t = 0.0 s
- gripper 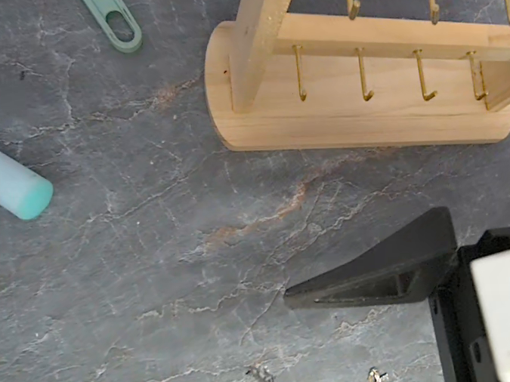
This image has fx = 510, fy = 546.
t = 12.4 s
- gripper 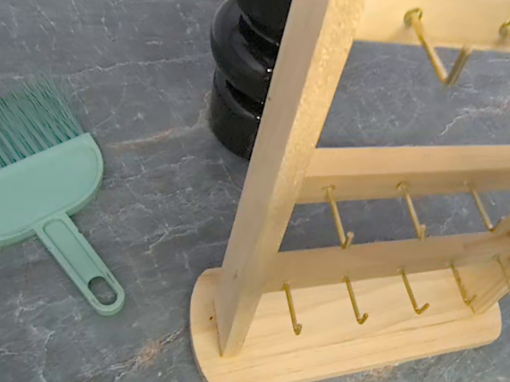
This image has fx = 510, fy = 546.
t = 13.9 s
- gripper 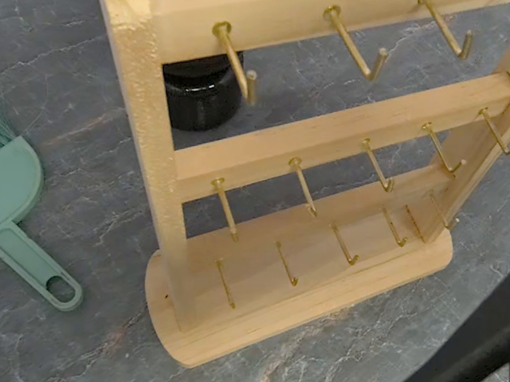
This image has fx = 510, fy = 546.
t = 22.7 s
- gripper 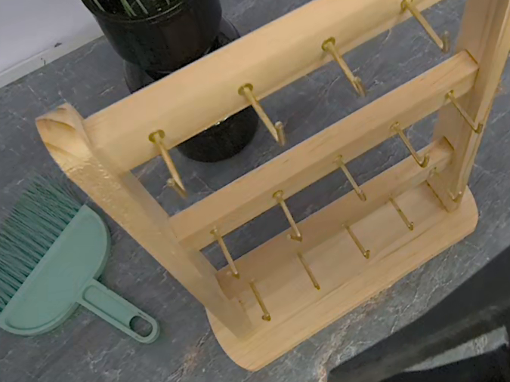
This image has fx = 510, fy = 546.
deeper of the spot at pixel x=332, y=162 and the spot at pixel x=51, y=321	the spot at pixel x=51, y=321
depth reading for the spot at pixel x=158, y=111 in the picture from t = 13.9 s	18.9 cm
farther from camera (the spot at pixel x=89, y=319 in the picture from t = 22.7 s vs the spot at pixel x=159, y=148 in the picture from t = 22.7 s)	the spot at pixel x=89, y=319 in the picture from t = 22.7 s
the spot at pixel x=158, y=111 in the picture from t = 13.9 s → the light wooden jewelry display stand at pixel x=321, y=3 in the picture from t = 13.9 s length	6.7 cm
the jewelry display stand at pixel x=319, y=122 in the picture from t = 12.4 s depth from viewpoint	18.7 cm
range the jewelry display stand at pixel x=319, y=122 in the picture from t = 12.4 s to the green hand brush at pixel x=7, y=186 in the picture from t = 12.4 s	29.3 cm
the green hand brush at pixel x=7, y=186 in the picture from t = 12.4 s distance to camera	40.3 cm
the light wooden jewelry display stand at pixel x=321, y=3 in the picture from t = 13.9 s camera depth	18.1 cm
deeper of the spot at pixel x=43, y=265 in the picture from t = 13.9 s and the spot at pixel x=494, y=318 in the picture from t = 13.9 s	the spot at pixel x=43, y=265 in the picture from t = 13.9 s
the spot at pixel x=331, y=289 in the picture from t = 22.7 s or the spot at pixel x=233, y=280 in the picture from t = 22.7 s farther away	the spot at pixel x=331, y=289 in the picture from t = 22.7 s
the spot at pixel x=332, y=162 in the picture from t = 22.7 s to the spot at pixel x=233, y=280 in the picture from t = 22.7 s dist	11.7 cm
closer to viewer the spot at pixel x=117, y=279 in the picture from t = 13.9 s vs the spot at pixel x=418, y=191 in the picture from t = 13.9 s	the spot at pixel x=418, y=191 in the picture from t = 13.9 s
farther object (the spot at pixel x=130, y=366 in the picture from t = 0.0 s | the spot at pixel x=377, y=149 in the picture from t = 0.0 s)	the spot at pixel x=377, y=149 in the picture from t = 0.0 s
